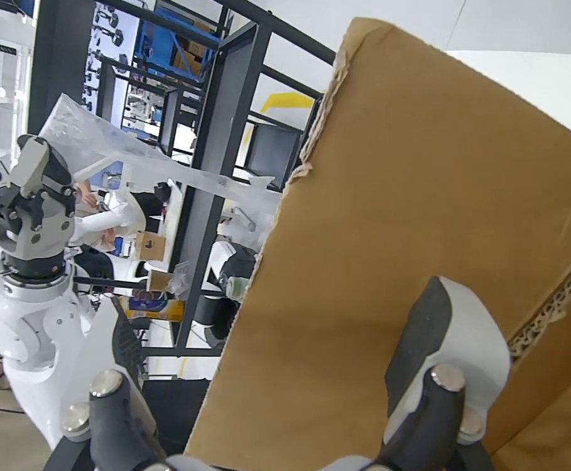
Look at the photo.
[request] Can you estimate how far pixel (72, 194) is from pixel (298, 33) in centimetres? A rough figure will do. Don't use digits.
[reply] Fifty-four centimetres.
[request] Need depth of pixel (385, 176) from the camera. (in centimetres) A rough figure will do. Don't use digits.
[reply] Eleven centimetres.
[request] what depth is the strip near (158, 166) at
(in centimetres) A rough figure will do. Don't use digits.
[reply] Twenty-eight centimetres.
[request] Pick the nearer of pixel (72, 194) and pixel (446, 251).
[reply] Pixel (446, 251).
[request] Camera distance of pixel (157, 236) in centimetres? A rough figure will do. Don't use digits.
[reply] One hundred sixty-six centimetres.
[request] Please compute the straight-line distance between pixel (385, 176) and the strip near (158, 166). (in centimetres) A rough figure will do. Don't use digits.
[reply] Twenty-three centimetres.
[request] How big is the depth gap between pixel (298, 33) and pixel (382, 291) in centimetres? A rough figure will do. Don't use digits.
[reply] Fifty-one centimetres.
